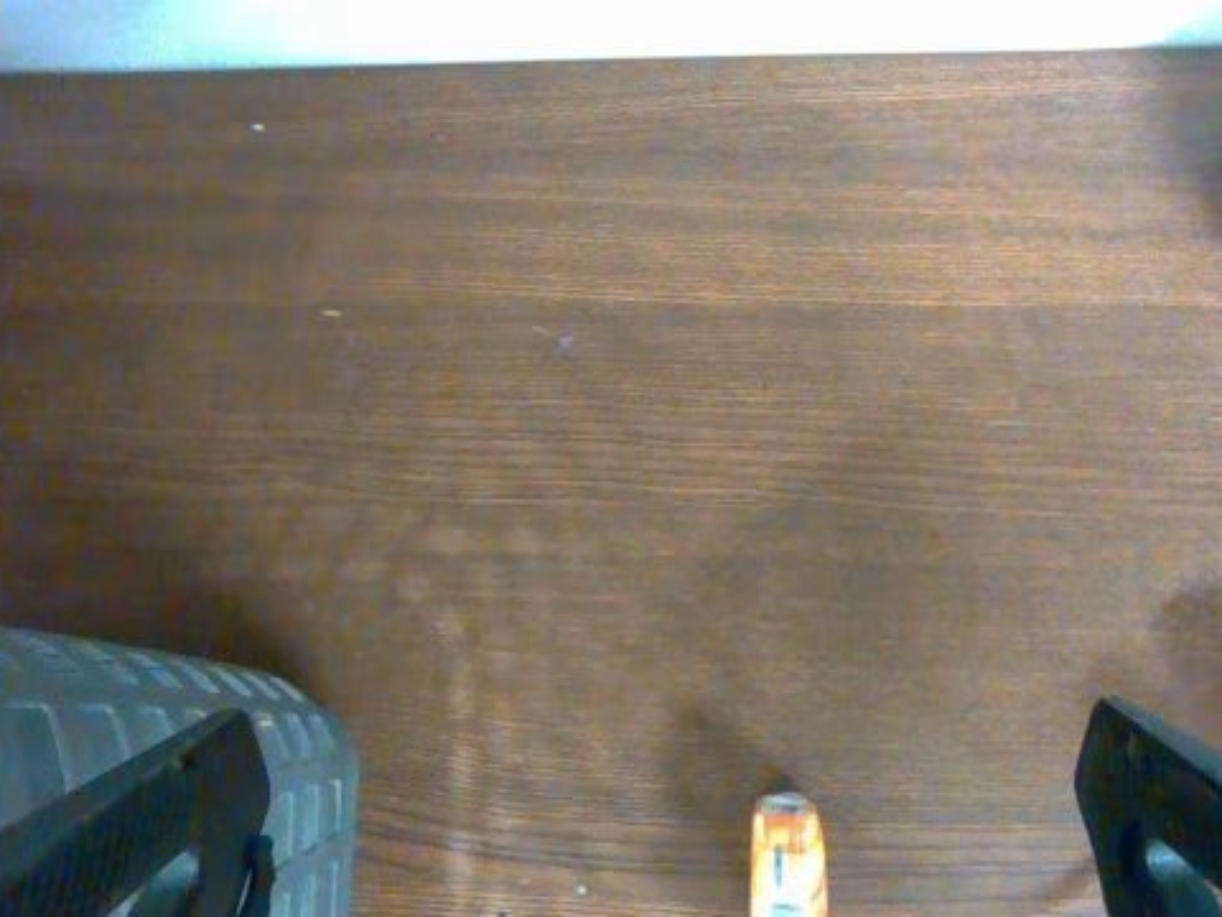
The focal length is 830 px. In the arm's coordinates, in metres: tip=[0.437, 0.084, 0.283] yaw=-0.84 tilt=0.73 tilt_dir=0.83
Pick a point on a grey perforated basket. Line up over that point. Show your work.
Grey perforated basket: pixel (3, 711)
Spot straight below the gripper: (729, 705)
Offset right in the picture: about -0.151 m
Offset up in the picture: about 0.001 m
Picture right, in the arm's axes = (cos(yaw), sin(yaw)) = (cos(-0.84), sin(-0.84)) = (0.667, -0.745)
Picture up, in the arm's axes = (-sin(yaw), cos(yaw)) = (0.745, 0.667)
Move = offset right * picture right + offset up * picture up = -0.151 * (0.667, -0.745) + 0.001 * (0.745, 0.667) = (-0.100, 0.113) m
Target = tip + move = (0.437, 0.084) + (-0.100, 0.113) = (0.337, 0.197) m
Distance to move = sqrt((-0.100)^2 + 0.113^2) = 0.151 m
Already lined up (within 0.02 m)? 0.151 >= 0.02, so no
